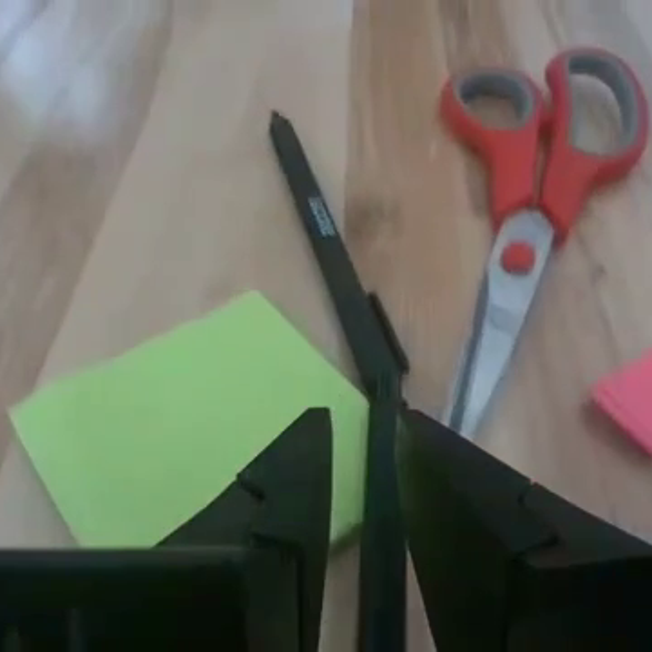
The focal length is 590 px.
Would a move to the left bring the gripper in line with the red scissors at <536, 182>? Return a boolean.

False

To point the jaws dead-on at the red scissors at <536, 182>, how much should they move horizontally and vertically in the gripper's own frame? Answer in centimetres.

6.5 right, then 3.3 up

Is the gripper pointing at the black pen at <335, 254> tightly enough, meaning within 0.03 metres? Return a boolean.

True

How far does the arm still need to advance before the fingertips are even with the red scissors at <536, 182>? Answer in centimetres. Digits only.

10.6

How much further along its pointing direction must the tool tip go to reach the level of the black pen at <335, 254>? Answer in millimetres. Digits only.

86

